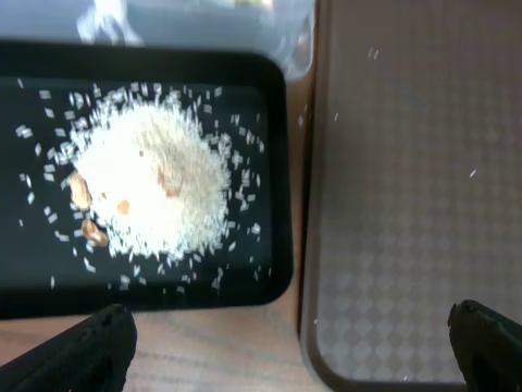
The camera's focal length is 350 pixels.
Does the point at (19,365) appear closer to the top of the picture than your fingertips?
no
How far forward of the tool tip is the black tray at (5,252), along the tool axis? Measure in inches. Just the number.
5.3
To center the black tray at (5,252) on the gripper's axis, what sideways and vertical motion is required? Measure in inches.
left: 7.9, down: 2.9
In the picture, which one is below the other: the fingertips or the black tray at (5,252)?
the fingertips
